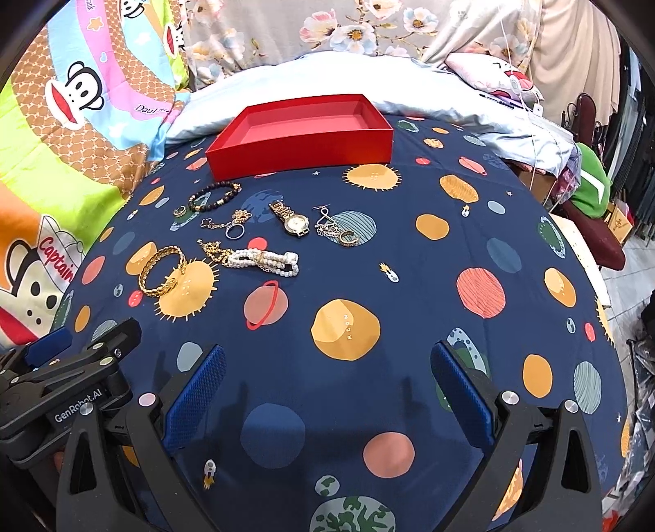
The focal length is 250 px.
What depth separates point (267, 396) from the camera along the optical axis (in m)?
0.144

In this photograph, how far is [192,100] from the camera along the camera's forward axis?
652mm

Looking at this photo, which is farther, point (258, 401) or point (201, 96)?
point (201, 96)

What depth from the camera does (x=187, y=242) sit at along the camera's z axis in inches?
9.40

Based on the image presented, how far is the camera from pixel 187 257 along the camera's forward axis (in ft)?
0.738

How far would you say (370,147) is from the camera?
0.928 feet

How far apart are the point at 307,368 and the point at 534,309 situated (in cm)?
19.1

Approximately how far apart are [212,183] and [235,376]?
0.270 metres

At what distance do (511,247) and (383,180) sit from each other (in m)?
0.163

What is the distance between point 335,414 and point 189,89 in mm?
1209

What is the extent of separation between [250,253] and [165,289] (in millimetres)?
91

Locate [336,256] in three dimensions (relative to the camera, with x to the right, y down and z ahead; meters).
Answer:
(0.006, -0.015, 0.212)

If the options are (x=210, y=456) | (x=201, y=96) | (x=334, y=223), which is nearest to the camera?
(x=210, y=456)

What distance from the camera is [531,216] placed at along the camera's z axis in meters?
0.236

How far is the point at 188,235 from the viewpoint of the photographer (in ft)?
0.804

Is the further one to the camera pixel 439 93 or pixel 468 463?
pixel 439 93

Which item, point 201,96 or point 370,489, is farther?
point 201,96

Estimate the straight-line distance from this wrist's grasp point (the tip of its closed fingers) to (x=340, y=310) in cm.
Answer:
5.2

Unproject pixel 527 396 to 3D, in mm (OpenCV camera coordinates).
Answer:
(140, 86, 122)

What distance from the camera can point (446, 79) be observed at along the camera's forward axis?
746mm

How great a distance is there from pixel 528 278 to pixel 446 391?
168mm

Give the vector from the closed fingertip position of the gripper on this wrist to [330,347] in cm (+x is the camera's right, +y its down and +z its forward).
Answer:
(0.0, 1.1, 3.4)

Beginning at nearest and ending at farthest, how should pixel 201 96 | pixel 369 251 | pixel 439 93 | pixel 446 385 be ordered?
pixel 446 385 → pixel 369 251 → pixel 439 93 → pixel 201 96

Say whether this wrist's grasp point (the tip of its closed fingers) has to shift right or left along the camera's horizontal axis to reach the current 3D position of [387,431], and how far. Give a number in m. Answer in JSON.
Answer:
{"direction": "right", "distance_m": 0.033}

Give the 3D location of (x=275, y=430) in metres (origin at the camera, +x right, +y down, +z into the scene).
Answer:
(-0.032, 0.094, 0.130)

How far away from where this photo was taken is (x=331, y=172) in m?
0.294

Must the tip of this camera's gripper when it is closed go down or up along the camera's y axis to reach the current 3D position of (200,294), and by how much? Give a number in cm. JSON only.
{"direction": "up", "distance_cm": 2.1}
